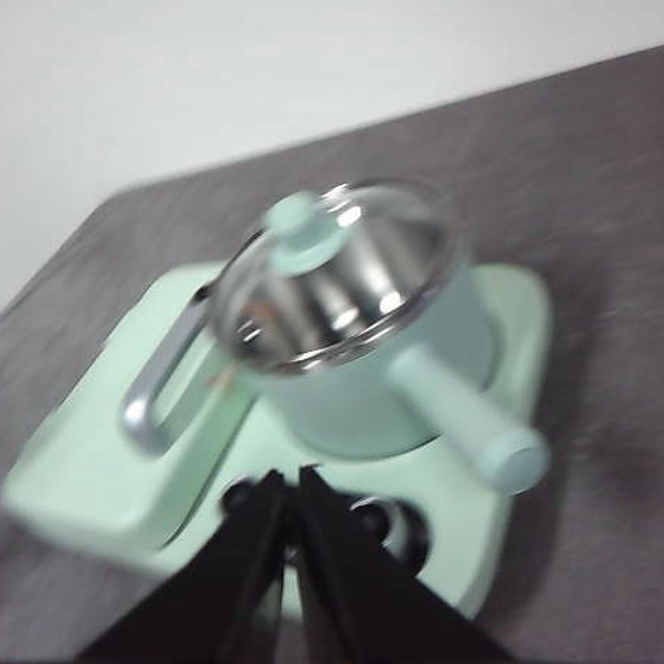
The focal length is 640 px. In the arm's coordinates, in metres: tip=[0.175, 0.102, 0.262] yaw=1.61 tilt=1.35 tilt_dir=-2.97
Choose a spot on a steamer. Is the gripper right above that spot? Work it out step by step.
Steamer: at (390, 372)
Going straight down, the gripper lands: below the image
Error right in the image ~ -0.007 m
Error up in the image ~ 0.167 m
Image right, in the arm's axes = (cos(yaw), sin(yaw)) = (cos(1.61), sin(1.61)) = (-0.039, 0.999)
Image up, in the arm's axes = (-sin(yaw), cos(yaw)) = (-0.999, -0.039)
Move = error right * image right + error up * image up = -0.007 * (-0.039, 0.999) + 0.167 * (-0.999, -0.039) = (-0.167, -0.014) m
New position = tip + move = (0.175, 0.102) + (-0.167, -0.014) = (0.008, 0.088) m
Length of the move = sqrt((-0.167)**2 + (-0.014)**2) = 0.168 m
Lined up (within 0.02 m)? 0.168 >= 0.02, so no
